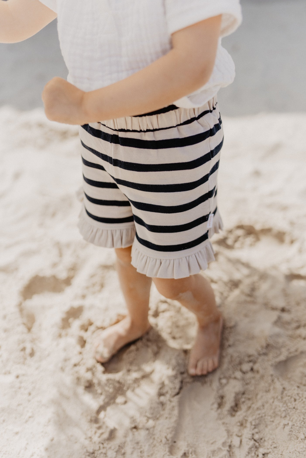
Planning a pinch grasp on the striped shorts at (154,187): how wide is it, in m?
0.260m
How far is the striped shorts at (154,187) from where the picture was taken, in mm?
870mm
